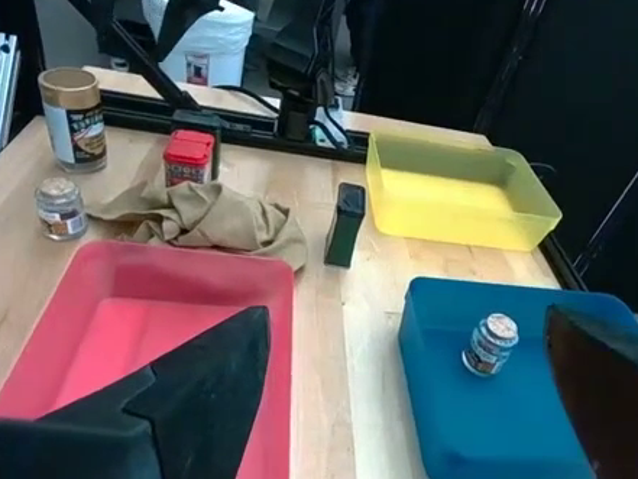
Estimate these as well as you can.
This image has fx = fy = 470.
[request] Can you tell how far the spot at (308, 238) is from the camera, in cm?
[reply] 58.4
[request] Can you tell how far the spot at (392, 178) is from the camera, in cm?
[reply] 73.2
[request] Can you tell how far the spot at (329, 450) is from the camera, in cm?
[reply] 38.1
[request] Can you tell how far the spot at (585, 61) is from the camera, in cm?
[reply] 122.9
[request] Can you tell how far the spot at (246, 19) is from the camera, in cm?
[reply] 209.6
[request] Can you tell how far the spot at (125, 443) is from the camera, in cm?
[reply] 5.4
